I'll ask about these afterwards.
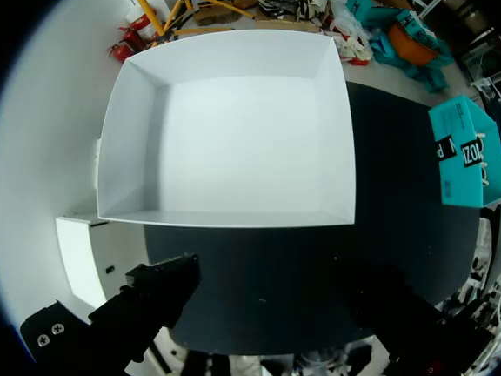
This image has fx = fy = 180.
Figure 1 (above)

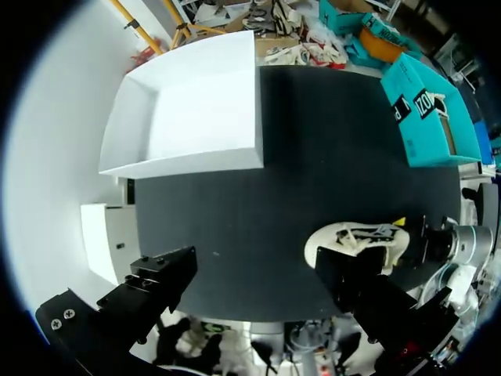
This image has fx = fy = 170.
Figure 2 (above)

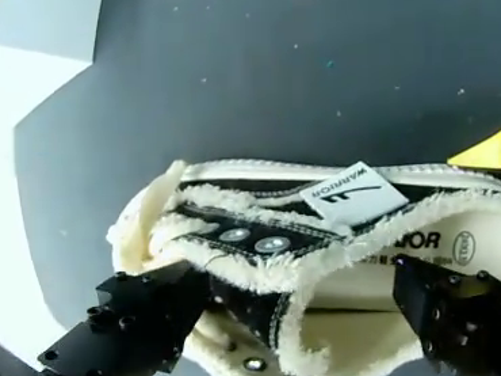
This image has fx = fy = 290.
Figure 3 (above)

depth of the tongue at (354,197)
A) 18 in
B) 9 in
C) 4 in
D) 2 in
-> C) 4 in
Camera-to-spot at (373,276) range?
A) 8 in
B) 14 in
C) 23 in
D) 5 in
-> D) 5 in
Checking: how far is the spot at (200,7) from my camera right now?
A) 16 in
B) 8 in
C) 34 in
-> B) 8 in
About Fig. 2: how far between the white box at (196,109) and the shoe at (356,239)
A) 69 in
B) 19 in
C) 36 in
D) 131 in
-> B) 19 in
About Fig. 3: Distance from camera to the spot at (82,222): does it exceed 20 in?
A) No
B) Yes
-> A) No
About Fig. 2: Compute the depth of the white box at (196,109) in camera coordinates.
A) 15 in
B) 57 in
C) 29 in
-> A) 15 in
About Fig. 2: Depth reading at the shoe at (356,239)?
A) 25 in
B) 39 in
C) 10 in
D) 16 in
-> C) 10 in
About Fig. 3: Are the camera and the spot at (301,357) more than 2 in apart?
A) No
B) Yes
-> B) Yes
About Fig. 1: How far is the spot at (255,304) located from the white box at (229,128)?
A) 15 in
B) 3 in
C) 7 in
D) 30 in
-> A) 15 in
